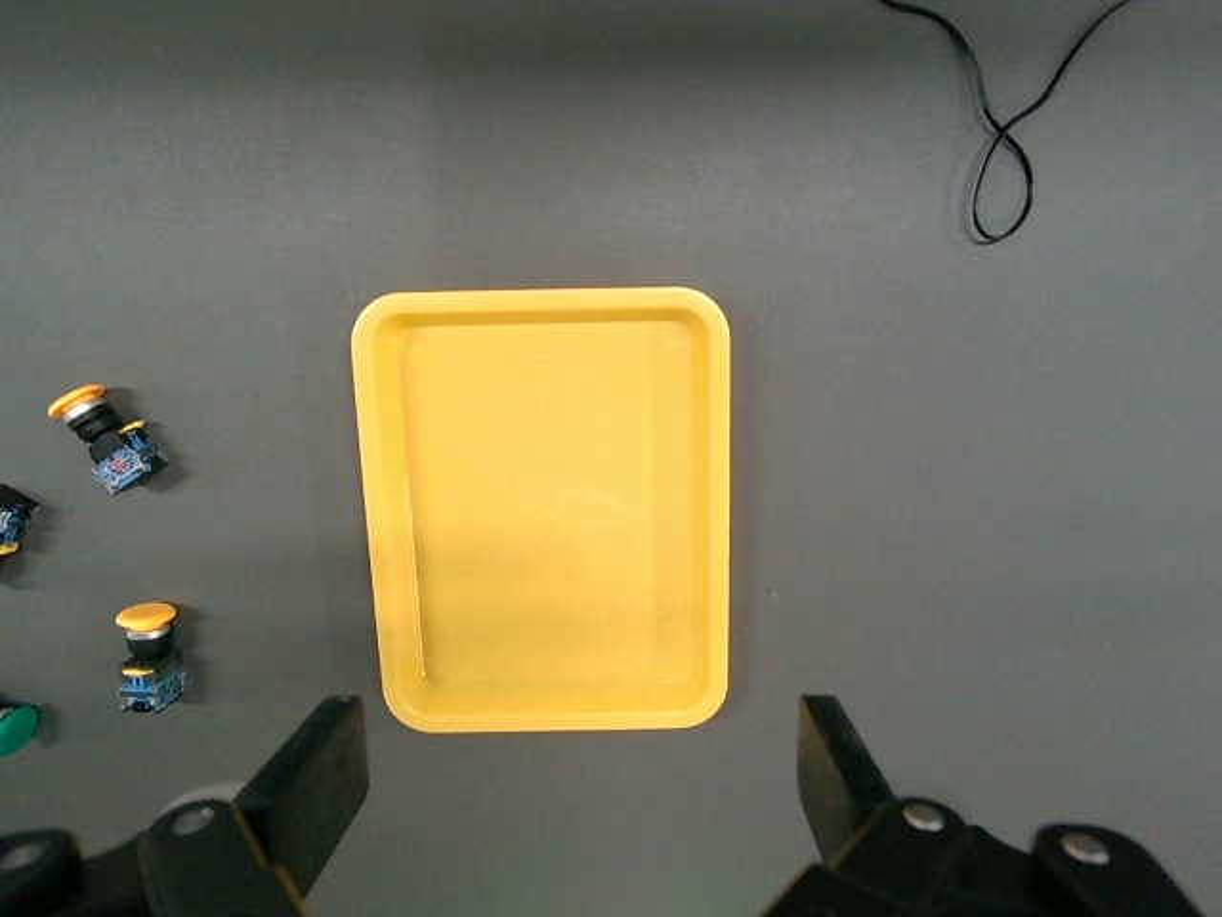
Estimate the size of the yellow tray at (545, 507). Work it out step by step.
Actual size ≈ 33.6 cm
Edges: (540, 289), (547, 730)
Size in pixels = √((547 − 540)² + (730 − 289)²) = 441 px
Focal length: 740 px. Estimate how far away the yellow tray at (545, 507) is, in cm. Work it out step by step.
Depth = focal length × actual size ÷ size in pixels = 740 × 33.6 ÷ 441 = 56.4 cm
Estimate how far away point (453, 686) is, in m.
0.597
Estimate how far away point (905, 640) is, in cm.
59.0
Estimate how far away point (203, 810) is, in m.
0.107
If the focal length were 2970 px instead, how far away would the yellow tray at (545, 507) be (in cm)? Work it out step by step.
Depth = focal length × actual size ÷ size in pixels = 2970 × 33.6 ÷ 441 = 226.3 cm
